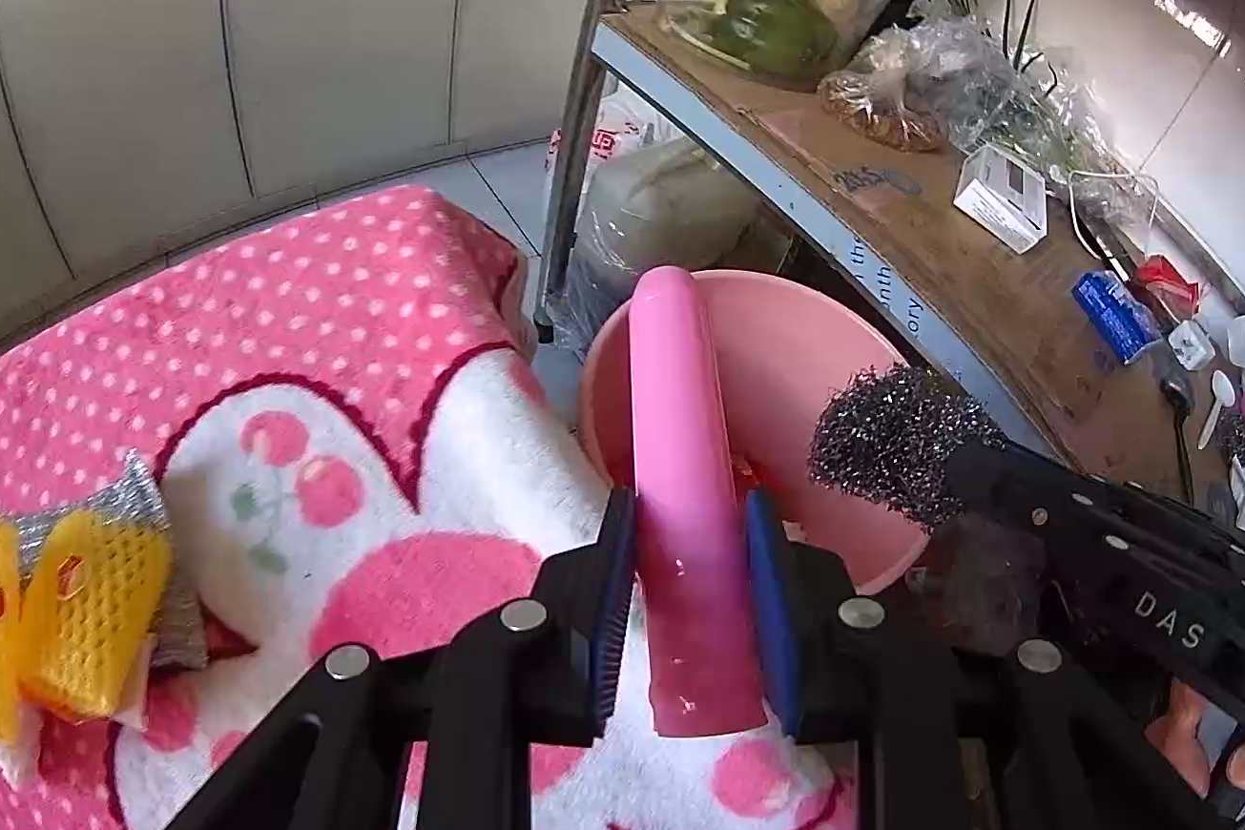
Side to side, the width of the pink plastic tube is about 0.8in.
The distance from the camera to the pink bin is 16.8in.
The depth of the pink plastic tube is 4.5in.
The real-world distance between the pink plastic tube at (x=690, y=538) and the pink bin at (x=785, y=344) is approximately 12.7in.
